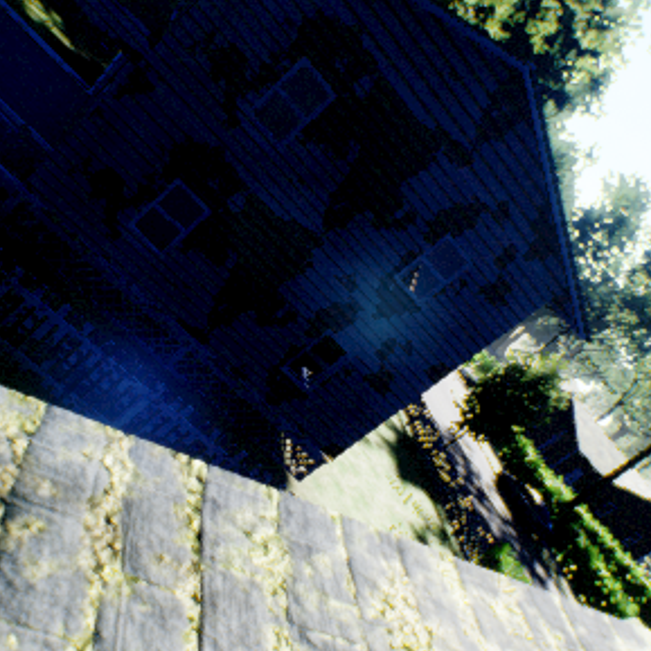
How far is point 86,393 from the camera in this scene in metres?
13.6

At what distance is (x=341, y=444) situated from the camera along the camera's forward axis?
18886mm

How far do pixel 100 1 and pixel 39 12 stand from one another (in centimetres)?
1967

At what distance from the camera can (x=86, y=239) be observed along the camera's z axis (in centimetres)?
1535

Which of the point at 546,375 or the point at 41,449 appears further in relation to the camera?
the point at 546,375

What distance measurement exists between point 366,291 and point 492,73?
17.3 feet

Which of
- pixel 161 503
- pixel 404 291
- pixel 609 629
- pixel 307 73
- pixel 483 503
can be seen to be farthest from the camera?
pixel 483 503

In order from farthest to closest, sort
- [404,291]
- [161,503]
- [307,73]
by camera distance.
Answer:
[307,73]
[404,291]
[161,503]

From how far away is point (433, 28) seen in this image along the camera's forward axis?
570 inches

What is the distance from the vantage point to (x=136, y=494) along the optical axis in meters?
2.80

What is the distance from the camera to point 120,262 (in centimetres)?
1570

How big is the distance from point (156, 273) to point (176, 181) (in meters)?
2.17

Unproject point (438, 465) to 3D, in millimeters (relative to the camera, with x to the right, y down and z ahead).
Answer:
(4818, 6141, 31805)

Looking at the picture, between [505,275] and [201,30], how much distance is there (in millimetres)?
8650

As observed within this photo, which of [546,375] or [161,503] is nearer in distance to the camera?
[161,503]

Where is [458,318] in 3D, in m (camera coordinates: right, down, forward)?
(3.12, -0.14, 17.62)

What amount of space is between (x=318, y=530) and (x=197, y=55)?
12.6m

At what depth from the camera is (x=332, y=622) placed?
2810 millimetres

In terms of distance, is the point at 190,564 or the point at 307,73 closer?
the point at 190,564

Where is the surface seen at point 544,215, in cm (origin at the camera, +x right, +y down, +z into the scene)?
(483, -245, 1668)

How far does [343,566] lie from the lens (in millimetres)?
3150

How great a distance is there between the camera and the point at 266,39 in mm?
14092

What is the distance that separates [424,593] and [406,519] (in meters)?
22.6
